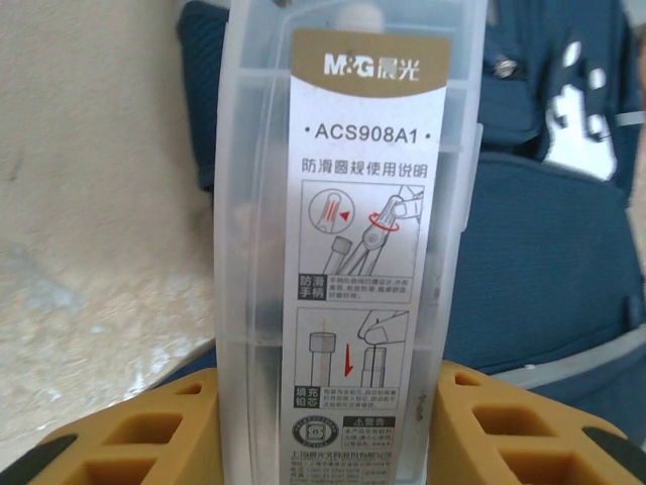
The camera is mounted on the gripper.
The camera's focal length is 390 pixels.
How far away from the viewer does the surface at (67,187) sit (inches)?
6.5 in
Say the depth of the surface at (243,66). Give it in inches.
2.4 in
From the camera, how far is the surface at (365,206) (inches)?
2.5 in
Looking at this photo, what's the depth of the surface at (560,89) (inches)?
9.8 in
